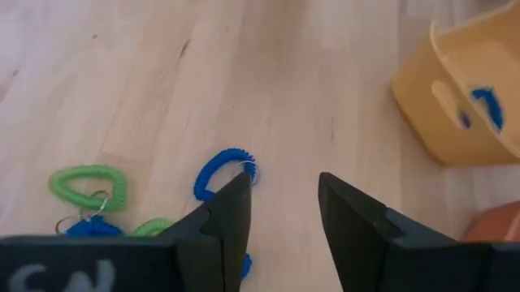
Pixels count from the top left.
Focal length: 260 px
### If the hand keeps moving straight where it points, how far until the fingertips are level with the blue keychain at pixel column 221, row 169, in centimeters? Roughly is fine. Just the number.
12

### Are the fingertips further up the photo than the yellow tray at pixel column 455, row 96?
no

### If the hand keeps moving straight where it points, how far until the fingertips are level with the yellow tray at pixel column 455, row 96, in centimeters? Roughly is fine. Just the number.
12

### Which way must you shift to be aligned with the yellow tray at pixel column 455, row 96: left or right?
right

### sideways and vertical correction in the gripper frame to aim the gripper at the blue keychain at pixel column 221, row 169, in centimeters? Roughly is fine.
5 left and 5 down

